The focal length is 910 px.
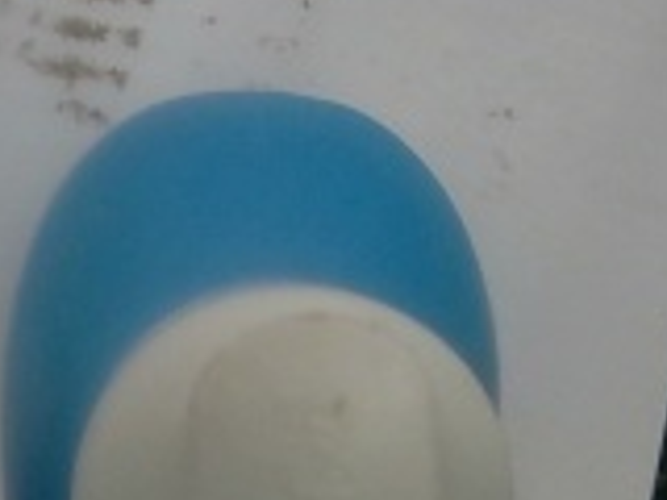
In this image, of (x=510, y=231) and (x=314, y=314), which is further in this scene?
(x=510, y=231)

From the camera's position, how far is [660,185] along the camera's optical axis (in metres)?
0.273

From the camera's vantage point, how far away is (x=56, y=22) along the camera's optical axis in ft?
0.782

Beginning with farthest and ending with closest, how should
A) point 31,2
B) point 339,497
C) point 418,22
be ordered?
point 418,22, point 31,2, point 339,497

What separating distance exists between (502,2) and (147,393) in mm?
222

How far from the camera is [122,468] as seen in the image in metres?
0.061

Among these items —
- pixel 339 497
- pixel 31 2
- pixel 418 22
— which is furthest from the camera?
pixel 418 22

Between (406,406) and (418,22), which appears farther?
(418,22)

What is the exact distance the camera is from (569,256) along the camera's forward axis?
269 mm

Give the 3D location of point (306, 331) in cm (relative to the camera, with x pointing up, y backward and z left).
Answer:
(-0.5, -5.8, 0.2)

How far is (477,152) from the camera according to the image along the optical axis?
26.2 centimetres

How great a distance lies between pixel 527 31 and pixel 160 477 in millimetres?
227

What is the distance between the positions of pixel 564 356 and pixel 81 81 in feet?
0.510

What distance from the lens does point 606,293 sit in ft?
0.890

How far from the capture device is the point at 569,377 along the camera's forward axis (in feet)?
0.887

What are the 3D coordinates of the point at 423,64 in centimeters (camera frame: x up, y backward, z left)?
(5.0, -25.8, -2.3)

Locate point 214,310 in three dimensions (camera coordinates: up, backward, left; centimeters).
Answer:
(-0.4, -6.2, 0.8)

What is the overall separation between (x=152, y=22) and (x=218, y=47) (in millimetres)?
19

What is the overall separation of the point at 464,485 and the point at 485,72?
0.212 m

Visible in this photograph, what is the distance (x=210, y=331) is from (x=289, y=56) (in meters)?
0.200

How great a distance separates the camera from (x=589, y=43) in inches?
10.52

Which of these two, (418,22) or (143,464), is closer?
(143,464)

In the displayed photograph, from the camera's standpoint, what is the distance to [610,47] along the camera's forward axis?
268 mm
